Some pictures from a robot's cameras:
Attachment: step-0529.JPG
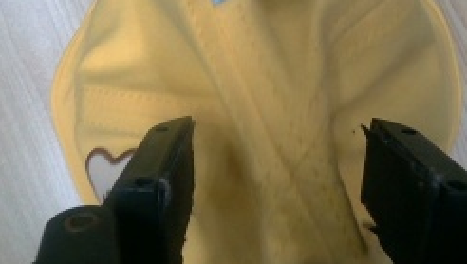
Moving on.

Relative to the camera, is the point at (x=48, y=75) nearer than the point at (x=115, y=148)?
no
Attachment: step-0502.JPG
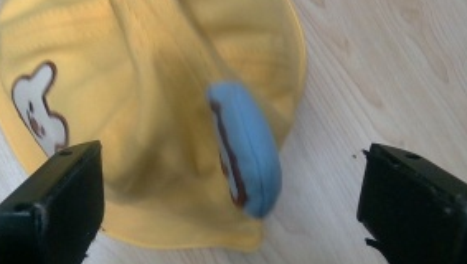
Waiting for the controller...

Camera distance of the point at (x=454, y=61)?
0.29 m
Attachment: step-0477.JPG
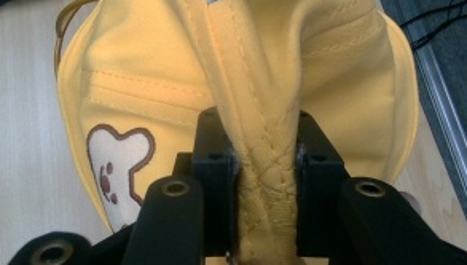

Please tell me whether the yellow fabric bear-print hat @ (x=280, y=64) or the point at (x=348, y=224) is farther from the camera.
the yellow fabric bear-print hat @ (x=280, y=64)
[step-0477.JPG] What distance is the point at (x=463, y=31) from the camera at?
1.38 m
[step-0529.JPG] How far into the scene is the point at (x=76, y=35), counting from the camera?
0.20 m
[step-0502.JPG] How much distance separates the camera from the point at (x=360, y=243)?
0.26 m
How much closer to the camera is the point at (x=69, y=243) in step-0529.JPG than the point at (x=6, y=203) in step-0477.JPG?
0.31 m
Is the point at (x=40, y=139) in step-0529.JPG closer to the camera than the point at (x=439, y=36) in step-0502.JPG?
yes
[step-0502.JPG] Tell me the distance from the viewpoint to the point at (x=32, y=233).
0.06 m
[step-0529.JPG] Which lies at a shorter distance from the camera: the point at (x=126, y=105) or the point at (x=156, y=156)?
the point at (x=156, y=156)
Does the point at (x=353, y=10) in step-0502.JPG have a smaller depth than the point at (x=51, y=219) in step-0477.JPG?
yes
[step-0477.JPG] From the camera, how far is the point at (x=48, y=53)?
0.43 m
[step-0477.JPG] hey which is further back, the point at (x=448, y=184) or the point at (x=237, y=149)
the point at (x=448, y=184)
